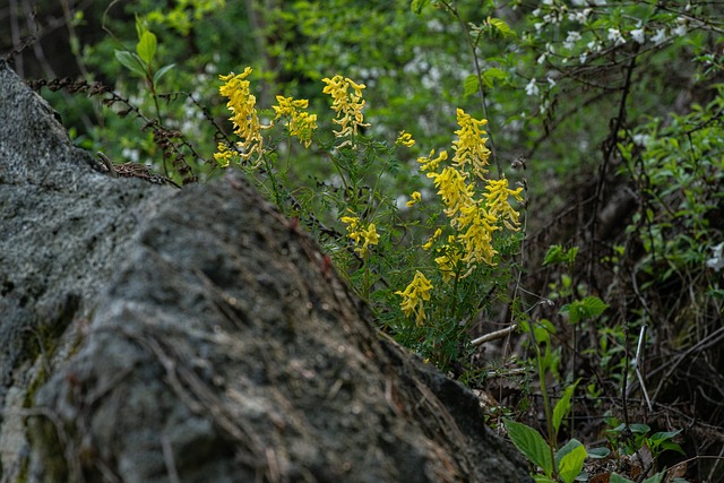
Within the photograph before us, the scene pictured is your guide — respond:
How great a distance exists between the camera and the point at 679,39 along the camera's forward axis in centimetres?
441

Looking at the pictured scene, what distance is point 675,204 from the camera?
16.4 feet

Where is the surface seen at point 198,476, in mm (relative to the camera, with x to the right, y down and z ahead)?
(-250, 360, 1366)

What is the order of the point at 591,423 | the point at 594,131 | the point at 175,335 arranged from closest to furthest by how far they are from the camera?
the point at 175,335
the point at 591,423
the point at 594,131

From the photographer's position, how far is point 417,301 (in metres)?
2.39

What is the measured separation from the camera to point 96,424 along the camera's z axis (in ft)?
4.59

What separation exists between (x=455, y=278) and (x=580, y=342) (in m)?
2.29

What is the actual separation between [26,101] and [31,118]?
0.09 metres

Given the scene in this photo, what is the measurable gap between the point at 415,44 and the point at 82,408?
749cm

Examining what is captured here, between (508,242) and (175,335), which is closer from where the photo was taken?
(175,335)

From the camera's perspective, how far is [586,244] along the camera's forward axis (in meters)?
4.73

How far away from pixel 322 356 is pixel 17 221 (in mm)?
958

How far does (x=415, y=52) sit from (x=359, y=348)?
7.61 metres

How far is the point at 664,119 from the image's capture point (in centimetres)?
652

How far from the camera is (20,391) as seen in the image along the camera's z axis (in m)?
1.80

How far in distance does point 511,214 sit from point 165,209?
1036 millimetres

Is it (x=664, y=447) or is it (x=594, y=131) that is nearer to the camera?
(x=664, y=447)

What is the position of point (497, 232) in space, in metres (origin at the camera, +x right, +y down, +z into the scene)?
(0.37, -0.02, 2.45)

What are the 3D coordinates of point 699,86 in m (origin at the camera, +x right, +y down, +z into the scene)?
(2.20, -1.01, 5.83)

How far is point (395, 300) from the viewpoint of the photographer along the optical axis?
8.00ft

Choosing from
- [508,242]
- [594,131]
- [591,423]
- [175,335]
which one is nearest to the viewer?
[175,335]

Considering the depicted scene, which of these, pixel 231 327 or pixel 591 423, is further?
pixel 591 423

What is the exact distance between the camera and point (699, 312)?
4.28 meters
